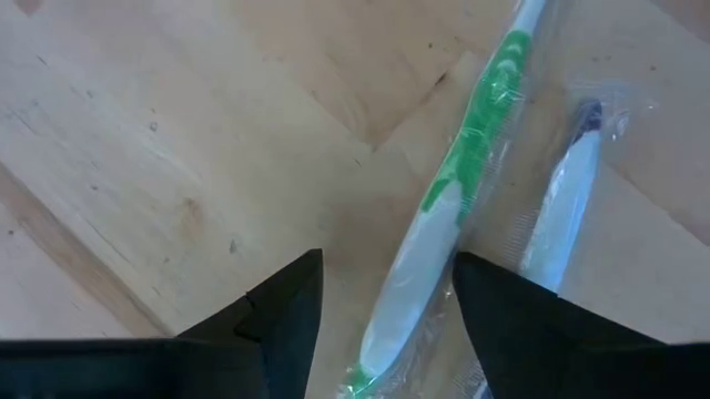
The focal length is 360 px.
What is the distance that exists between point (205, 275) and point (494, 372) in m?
0.09

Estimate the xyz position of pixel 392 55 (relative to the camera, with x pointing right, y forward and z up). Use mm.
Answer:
(10, 110, 45)

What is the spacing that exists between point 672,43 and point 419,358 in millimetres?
118

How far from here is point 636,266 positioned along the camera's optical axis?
0.335ft

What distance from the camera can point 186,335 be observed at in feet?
0.20

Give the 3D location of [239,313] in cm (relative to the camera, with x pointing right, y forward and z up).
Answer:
(-2.3, 6.8, -2.1)

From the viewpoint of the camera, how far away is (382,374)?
0.10 m

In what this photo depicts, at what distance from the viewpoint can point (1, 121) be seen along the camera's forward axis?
0.12m

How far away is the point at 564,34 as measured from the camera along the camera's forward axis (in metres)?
0.11

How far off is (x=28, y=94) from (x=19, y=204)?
1.45 inches

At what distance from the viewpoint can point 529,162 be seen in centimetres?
10.5

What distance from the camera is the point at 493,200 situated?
0.11 m

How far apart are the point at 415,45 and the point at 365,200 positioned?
0.05 meters

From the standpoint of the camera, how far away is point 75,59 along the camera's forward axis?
4.66 inches
